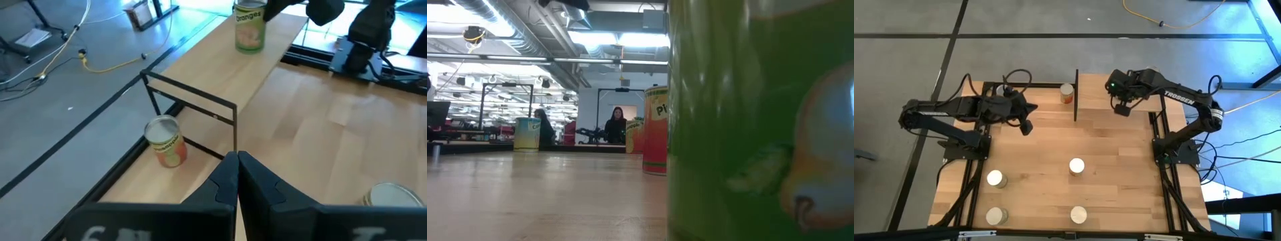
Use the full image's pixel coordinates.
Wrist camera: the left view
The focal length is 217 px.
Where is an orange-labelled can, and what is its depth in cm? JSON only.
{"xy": [165, 141], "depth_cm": 40.2}
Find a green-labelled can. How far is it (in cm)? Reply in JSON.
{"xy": [248, 28], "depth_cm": 43.6}
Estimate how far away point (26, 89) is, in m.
2.071
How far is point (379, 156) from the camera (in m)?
0.451
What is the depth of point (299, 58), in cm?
66.8
